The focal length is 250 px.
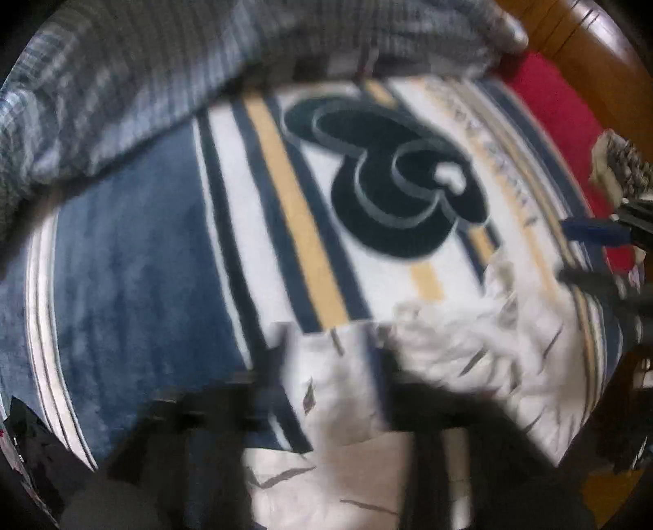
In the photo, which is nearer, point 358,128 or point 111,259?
point 111,259

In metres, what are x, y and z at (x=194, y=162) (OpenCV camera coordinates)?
(-0.146, -0.114, 0.231)

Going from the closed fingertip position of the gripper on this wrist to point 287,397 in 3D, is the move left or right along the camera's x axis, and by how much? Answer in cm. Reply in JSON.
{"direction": "left", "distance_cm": 3.2}

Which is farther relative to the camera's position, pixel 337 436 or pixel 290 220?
pixel 290 220

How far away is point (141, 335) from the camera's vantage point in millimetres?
179

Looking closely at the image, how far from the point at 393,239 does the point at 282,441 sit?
207 millimetres

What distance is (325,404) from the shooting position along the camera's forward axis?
177mm

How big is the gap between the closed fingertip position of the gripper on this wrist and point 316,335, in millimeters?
70

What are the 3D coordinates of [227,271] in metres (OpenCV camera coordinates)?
(-0.087, 0.004, 0.205)

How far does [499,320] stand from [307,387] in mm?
207

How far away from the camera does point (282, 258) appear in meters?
0.214

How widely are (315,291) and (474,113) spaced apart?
0.412 meters

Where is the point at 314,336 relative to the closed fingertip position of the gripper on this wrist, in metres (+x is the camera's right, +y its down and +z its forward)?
(-0.010, 0.022, 0.066)

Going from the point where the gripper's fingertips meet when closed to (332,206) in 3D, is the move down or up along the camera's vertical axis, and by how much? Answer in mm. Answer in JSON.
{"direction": "up", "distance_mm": 91}

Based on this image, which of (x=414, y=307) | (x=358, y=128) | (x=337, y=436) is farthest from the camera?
(x=358, y=128)

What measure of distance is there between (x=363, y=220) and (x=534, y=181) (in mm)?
342

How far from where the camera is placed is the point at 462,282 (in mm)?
226

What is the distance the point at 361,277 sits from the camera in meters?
0.216

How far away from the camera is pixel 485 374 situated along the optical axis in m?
0.203

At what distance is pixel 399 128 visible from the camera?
27.9cm

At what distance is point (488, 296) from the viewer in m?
0.224

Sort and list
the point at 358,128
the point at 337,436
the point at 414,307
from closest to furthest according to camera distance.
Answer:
1. the point at 337,436
2. the point at 414,307
3. the point at 358,128

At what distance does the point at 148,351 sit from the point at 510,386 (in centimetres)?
37.1

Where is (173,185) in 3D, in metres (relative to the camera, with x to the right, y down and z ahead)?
(-0.164, -0.087, 0.221)

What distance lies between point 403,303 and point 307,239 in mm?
102

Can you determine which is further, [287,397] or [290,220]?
[290,220]

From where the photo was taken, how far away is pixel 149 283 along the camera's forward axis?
0.192 meters
